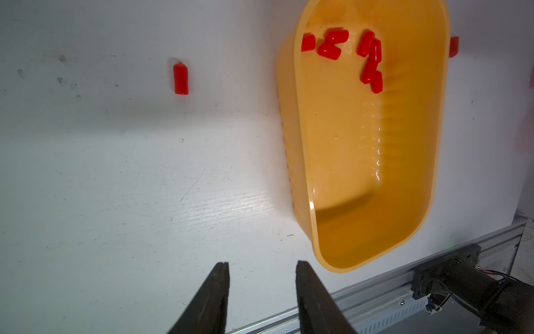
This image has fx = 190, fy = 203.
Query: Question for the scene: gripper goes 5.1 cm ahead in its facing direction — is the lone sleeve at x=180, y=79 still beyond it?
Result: Yep.
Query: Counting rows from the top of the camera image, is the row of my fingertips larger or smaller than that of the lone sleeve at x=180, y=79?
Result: Larger.
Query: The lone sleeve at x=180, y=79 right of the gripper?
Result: Nope.
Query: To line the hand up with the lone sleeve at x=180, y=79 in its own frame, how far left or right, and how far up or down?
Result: Left: 7.2 cm, up: 7.7 cm.
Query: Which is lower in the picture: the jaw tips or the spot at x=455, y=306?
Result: The spot at x=455, y=306.
